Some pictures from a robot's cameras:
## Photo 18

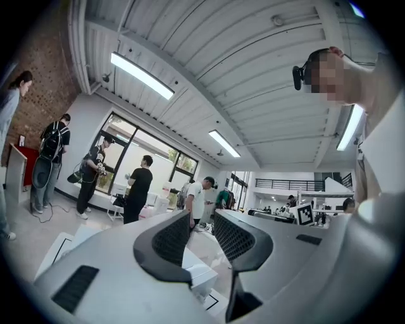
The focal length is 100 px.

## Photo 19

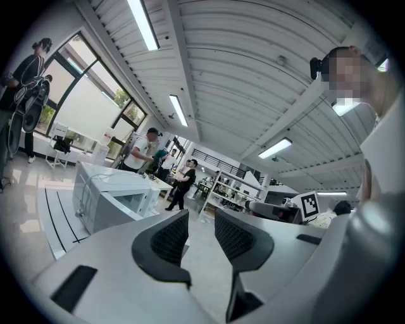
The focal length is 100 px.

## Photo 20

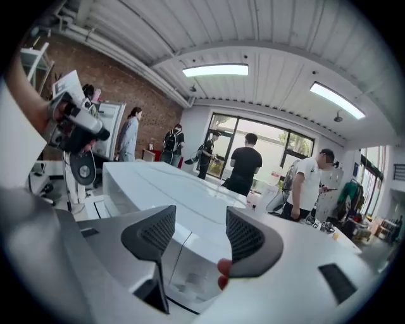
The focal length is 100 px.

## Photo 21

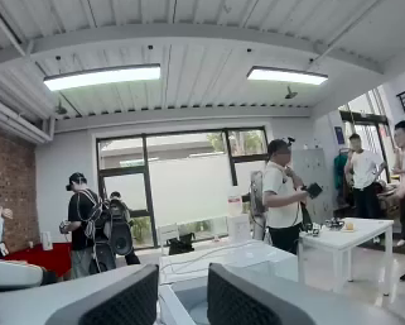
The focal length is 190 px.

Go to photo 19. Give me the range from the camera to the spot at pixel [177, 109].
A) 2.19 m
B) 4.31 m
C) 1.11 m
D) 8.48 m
A) 2.19 m
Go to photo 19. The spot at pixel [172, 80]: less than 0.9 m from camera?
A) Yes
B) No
B) No
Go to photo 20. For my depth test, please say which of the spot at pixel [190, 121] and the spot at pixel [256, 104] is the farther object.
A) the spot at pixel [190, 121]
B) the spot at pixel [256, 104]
A) the spot at pixel [190, 121]
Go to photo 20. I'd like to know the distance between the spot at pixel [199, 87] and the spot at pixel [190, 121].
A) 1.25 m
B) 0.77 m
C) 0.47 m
A) 1.25 m
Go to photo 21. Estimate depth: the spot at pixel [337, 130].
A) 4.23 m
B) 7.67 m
A) 4.23 m
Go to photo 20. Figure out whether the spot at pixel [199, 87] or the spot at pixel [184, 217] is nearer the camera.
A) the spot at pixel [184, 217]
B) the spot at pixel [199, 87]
A) the spot at pixel [184, 217]
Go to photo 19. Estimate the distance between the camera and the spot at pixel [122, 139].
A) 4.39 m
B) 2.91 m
B) 2.91 m
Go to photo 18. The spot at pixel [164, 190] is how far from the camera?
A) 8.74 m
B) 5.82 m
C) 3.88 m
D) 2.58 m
D) 2.58 m
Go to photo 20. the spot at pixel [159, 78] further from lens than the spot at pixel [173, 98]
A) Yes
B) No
B) No
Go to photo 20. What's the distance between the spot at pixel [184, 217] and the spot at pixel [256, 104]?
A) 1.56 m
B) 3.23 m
B) 3.23 m
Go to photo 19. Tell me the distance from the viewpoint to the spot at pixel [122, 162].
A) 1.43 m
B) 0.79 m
A) 1.43 m
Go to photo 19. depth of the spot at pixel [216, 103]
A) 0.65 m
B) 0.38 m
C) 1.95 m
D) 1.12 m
C) 1.95 m
